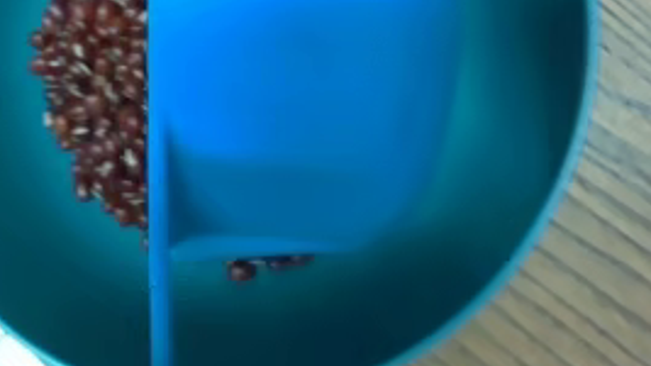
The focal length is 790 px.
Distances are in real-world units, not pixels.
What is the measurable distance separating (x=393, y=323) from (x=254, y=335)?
3.9 cm

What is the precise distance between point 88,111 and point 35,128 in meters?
0.021

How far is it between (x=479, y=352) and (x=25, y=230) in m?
0.156

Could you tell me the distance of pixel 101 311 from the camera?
0.212 m

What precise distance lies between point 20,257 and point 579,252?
0.587ft

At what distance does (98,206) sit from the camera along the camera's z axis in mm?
239

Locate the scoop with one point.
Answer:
(308,8)

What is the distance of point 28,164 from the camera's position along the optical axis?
0.229 metres

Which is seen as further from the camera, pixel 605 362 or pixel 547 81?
pixel 605 362

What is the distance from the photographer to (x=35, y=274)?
0.207 m

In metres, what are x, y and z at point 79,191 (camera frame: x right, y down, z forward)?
(-0.076, 0.003, 0.236)

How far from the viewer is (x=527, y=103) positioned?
19.6cm

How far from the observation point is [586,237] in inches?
10.90

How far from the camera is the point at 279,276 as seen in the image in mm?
237

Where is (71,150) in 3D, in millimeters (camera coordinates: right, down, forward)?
(-79, -10, 238)

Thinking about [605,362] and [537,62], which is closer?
[537,62]

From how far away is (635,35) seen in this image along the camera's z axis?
0.272 metres

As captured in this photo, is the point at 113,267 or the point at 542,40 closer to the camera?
the point at 542,40
